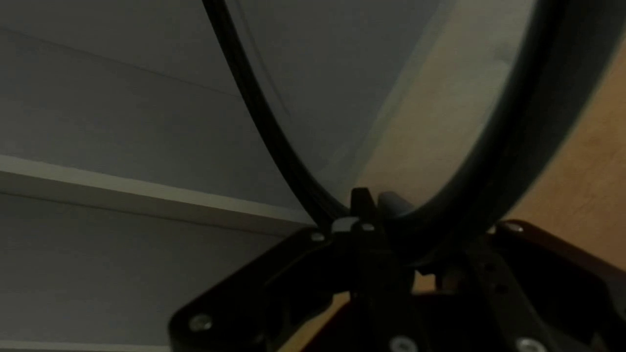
From the camera, how far is the spot at (x=20, y=302)? Roughly is fine. 43 cm or so.
I need to know which of the spot at (x=34, y=299) and the spot at (x=122, y=277) is farther from the camera. My answer is the spot at (x=122, y=277).
Estimate the distance from the camera to the spot at (x=589, y=189). Roughly is fine. About 31 cm from the camera.
What distance separates the spot at (x=69, y=235) from the camera? Roughly is fine. It's 52 cm away.
Of the spot at (x=123, y=324) and the spot at (x=188, y=149), which lies nearer to the camera? the spot at (x=188, y=149)
Taking depth into account, what's the distance between the spot at (x=123, y=324) and the spot at (x=34, y=299)? Roughly is fine. I'd say 11 cm.
